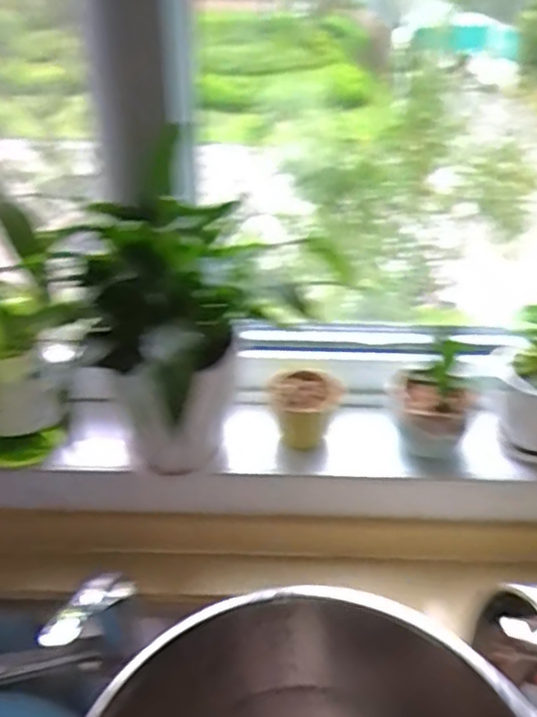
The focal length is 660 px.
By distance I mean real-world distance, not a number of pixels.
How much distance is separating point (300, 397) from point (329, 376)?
0.223 ft

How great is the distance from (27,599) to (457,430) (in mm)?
531

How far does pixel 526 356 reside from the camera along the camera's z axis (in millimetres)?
745

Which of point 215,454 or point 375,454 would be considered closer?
point 215,454

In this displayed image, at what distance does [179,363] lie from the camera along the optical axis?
20.85 inches

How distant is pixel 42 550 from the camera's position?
0.764m

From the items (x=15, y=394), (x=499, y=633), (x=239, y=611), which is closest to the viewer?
(x=239, y=611)

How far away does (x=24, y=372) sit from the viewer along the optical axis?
0.678 metres

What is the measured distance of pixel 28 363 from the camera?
675mm

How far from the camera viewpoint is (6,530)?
0.759 meters

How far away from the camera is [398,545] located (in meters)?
0.756

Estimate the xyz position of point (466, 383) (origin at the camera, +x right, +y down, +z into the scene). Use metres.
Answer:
(0.218, 0.027, 0.726)

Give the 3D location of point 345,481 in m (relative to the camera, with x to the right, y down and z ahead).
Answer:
(0.087, 0.138, 0.745)

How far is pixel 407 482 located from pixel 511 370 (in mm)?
171

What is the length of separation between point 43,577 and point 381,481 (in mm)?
405

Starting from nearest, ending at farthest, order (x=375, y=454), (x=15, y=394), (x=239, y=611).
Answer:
(x=239, y=611) < (x=15, y=394) < (x=375, y=454)

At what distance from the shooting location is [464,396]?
2.406 feet

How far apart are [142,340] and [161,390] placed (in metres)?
0.044

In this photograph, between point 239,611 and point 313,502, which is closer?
point 239,611

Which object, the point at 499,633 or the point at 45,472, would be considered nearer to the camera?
the point at 499,633

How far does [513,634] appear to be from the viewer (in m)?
0.525

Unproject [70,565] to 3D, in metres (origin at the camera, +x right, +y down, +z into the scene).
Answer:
(-0.230, 0.240, 0.766)

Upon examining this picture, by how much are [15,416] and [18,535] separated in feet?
0.481
